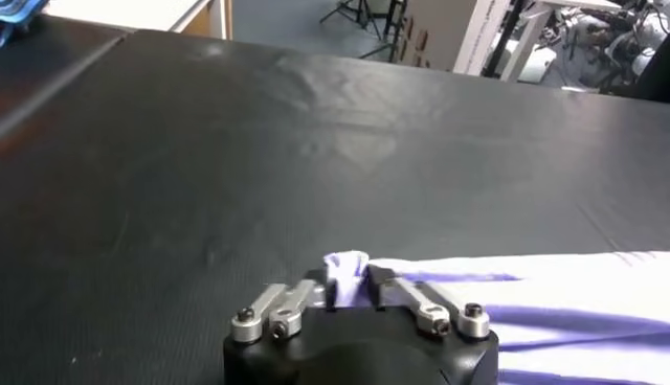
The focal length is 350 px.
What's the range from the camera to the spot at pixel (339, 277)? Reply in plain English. About 24.6 centimetres.
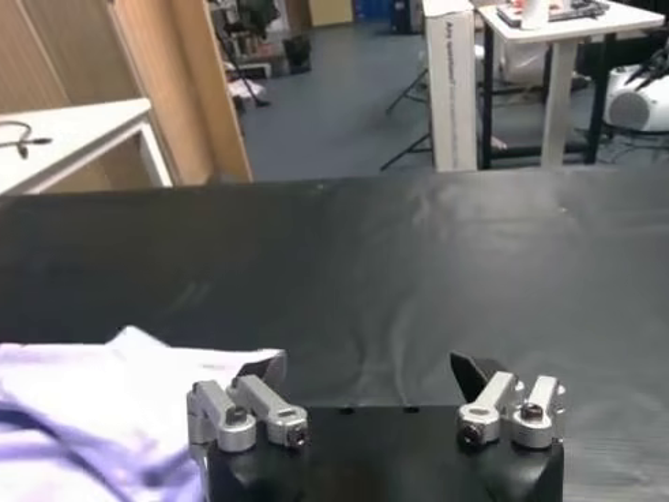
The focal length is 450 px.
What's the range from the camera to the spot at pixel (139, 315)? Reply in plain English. About 42.9 centimetres.
